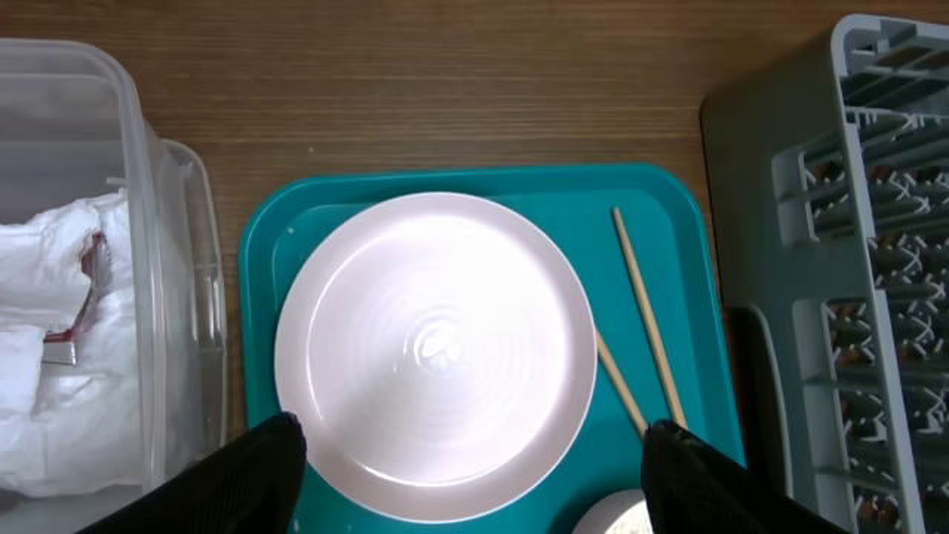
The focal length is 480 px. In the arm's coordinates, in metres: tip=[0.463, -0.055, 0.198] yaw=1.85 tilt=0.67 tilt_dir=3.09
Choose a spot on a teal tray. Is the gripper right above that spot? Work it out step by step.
Teal tray: pixel (565, 198)
Spot straight below the gripper: (390, 380)
Gap right in the picture ≈ 0.116 m
Gap up in the picture ≈ 0.123 m
Picture right, in the arm's axes = (cos(yaw), sin(yaw)) = (cos(1.85), sin(1.85)) = (-0.276, 0.961)
Picture up, in the arm's axes = (-sin(yaw), cos(yaw)) = (-0.961, -0.276)
Move = gap right * picture right + gap up * picture up = 0.116 * (-0.276, 0.961) + 0.123 * (-0.961, -0.276) = (-0.150, 0.078) m
Goal = tip + move = (0.463, -0.055) + (-0.150, 0.078) = (0.313, 0.023) m
Length of the move = sqrt((-0.150)^2 + 0.078^2) = 0.169 m
Lined up (within 0.02 m)? 0.169 >= 0.02, so no
